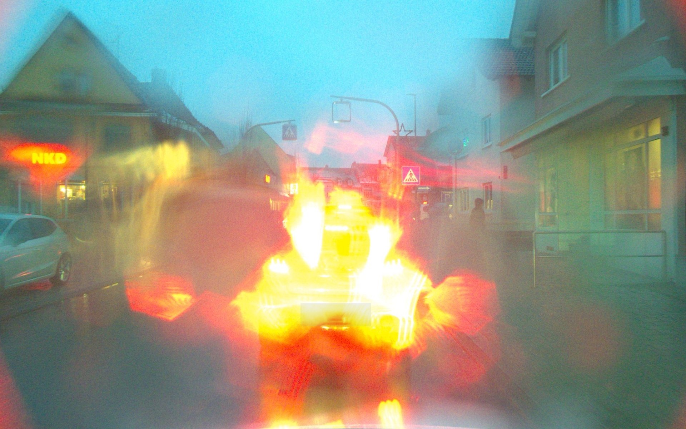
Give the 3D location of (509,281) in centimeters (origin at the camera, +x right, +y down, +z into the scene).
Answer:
(315, 131, 1131)

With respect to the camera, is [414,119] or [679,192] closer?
[679,192]

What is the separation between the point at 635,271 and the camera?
11.8 m

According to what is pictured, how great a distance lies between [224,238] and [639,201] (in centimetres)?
2248

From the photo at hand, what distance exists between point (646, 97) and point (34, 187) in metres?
34.7

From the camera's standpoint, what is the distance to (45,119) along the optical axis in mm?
35274

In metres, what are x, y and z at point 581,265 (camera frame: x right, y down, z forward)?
(5.35, 1.20, 13.27)

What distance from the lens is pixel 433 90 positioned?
61.6ft

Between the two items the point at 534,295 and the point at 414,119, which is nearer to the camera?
the point at 534,295

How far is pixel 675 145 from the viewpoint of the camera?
34.0ft

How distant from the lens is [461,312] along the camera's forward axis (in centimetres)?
849

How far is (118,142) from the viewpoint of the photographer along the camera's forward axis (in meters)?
35.9

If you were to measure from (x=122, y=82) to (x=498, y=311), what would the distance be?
33.2 meters

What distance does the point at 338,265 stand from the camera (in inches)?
236

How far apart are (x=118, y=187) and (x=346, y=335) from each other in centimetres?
3297

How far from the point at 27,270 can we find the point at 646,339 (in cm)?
1004

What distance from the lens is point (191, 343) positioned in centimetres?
666

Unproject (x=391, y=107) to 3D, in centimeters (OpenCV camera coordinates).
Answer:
(178, -411, 2405)

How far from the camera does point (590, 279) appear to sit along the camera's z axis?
11.0 metres

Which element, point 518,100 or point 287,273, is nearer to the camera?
point 287,273

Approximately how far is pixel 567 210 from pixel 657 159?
4851 millimetres

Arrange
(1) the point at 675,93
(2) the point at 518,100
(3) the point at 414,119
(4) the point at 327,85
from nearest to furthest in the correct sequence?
(4) the point at 327,85
(1) the point at 675,93
(3) the point at 414,119
(2) the point at 518,100

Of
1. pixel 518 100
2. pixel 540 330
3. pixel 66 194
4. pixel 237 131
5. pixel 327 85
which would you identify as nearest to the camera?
pixel 327 85
